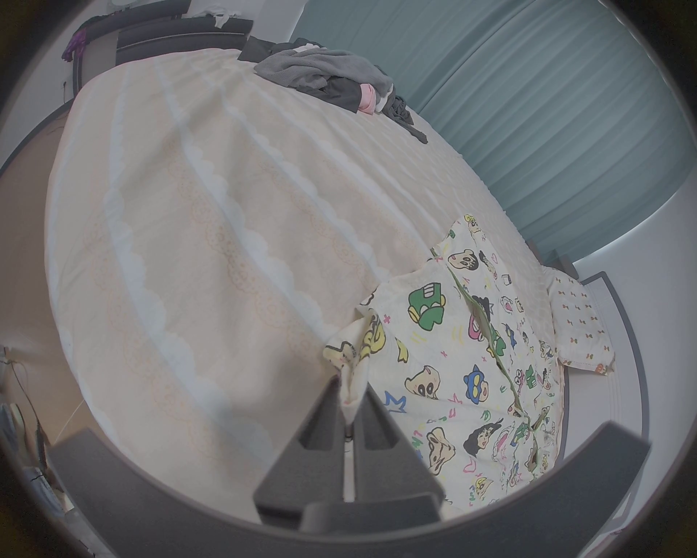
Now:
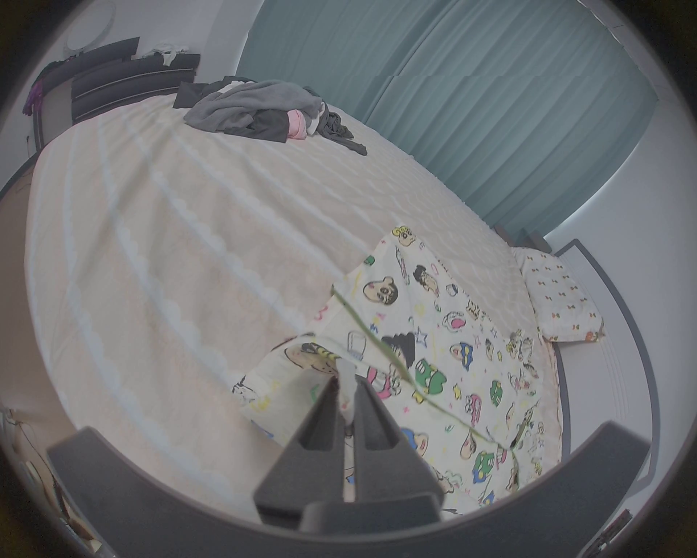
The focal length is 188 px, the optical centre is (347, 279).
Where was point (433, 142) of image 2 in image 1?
[482, 146]
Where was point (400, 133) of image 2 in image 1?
[450, 131]
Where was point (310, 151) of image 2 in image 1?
[380, 127]
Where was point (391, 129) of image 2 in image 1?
[441, 126]
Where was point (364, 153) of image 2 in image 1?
[424, 141]
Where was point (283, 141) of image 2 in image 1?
[354, 111]
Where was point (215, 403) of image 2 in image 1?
[304, 363]
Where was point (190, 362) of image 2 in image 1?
[276, 308]
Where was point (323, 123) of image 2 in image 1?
[389, 104]
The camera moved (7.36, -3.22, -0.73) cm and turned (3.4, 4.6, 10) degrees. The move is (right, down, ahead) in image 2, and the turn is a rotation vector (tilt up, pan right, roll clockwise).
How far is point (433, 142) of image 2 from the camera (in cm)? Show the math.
Same point in image 1: (482, 146)
Lens distortion: too large to triangulate
Estimated depth ≈ 108.1 cm
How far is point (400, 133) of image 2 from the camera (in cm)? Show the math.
Same point in image 1: (450, 131)
Lens distortion: too large to triangulate
Estimated depth ≈ 112.6 cm
